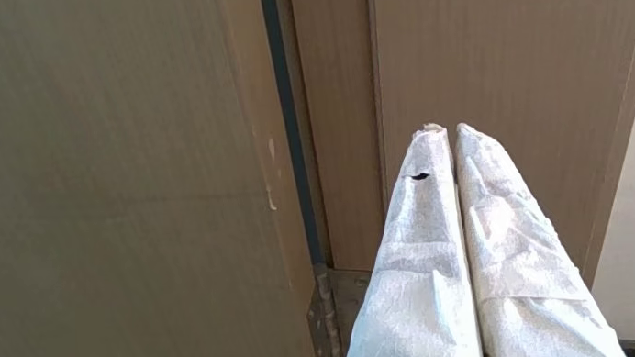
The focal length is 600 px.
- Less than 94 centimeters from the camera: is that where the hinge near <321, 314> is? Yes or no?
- Yes
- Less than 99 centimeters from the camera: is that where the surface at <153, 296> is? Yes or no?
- Yes
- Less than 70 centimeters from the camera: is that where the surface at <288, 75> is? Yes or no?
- Yes
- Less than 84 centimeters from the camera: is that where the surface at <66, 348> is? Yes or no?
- Yes
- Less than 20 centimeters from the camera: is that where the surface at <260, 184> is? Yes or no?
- No
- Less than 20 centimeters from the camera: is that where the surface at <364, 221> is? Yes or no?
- No
